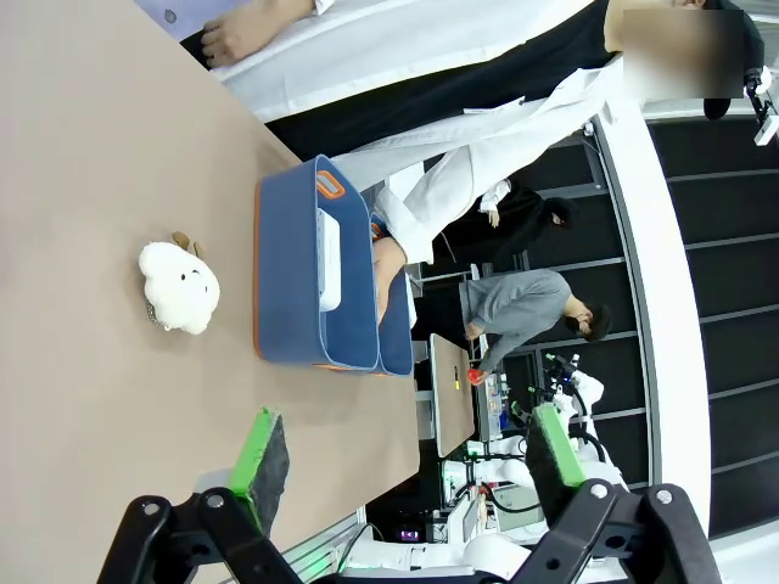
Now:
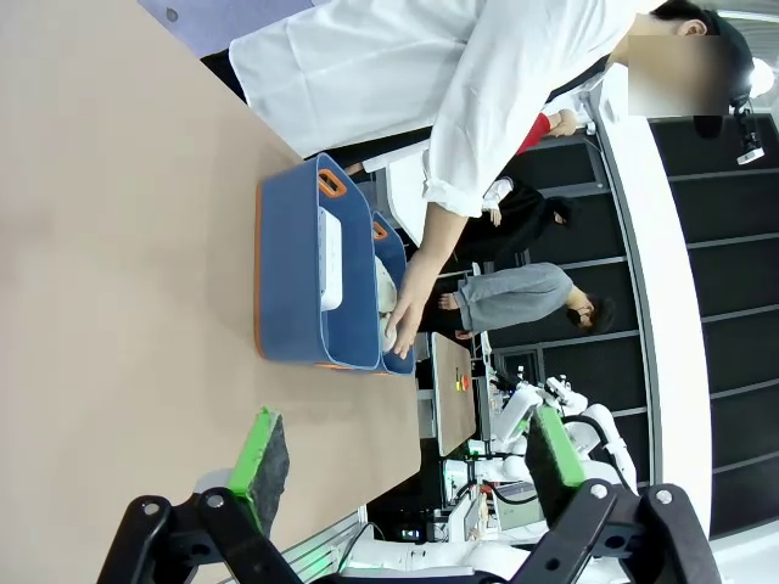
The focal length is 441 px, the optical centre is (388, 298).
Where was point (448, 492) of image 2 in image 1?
[447, 493]
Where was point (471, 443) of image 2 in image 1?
[470, 444]
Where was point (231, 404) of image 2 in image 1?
[230, 405]
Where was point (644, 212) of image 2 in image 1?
[642, 213]
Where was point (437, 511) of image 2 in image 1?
[436, 512]
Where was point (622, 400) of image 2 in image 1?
[621, 401]
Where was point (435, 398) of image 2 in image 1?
[433, 399]
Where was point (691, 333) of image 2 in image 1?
[690, 334]
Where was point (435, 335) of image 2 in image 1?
[433, 336]
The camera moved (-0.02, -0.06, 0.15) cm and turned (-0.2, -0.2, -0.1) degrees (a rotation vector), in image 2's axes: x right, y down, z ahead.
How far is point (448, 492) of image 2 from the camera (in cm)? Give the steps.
Same point in image 1: (447, 493)
Lens distortion: too large to triangulate
Depth ≈ 202.7 cm
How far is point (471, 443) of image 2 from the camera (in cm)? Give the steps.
Same point in image 1: (470, 444)
Lens distortion: small
With the camera's turn undone = (470, 444) rotated by (0.2, 0.2, 0.1) degrees = (471, 443)
Shift in x = 471 − 471 = 0 px, too small to triangulate
Depth ≈ 279.4 cm
